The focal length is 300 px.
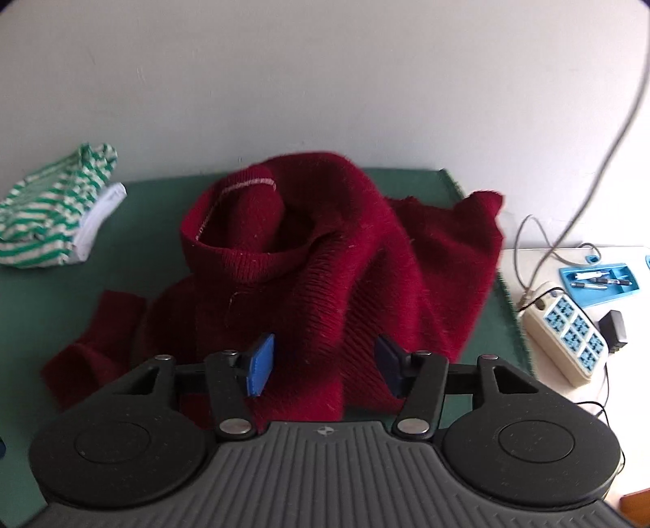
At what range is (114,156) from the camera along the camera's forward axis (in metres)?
0.323

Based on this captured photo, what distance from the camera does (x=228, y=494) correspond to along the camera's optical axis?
1.47 inches

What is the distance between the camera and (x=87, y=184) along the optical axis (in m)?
0.281

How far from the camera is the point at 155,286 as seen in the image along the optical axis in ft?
0.905

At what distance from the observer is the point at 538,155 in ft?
1.171

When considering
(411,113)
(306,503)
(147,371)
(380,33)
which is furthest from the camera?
(411,113)

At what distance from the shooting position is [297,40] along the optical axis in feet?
0.897

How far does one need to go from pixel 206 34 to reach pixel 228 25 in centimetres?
3.0

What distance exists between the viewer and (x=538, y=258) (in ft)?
1.461

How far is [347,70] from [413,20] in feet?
0.332

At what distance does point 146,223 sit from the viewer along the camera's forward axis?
335mm

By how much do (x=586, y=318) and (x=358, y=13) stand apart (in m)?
0.513

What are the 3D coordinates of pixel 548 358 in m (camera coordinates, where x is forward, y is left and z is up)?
(0.329, -0.310, -0.131)

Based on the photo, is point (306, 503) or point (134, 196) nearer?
point (306, 503)

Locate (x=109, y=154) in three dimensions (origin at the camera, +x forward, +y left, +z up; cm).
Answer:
(31.5, 29.4, 15.0)

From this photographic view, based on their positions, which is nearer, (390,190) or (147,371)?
(147,371)

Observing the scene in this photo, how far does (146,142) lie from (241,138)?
15.3 centimetres

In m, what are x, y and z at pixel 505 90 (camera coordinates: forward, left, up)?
(0.293, -0.229, 0.223)

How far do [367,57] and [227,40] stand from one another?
16.4cm

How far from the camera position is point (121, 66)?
0.269m

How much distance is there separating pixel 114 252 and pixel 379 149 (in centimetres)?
36.4

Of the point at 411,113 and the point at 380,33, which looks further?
the point at 411,113

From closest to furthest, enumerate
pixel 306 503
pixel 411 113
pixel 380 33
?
1. pixel 306 503
2. pixel 380 33
3. pixel 411 113
